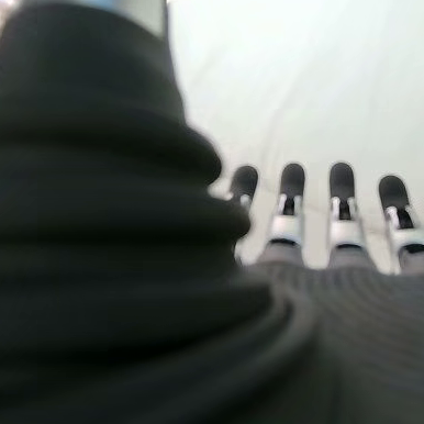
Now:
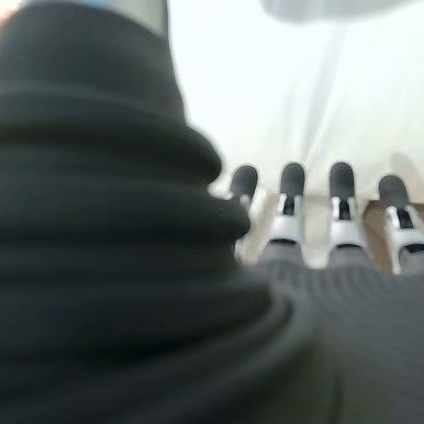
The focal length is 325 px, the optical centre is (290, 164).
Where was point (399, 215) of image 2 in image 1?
on the gripper
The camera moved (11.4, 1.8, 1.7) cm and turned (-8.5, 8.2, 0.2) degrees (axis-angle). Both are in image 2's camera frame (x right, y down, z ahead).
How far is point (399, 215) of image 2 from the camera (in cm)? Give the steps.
Match in image 1: it moves with the camera, so can't triangulate
Depth ≈ 14.3 cm
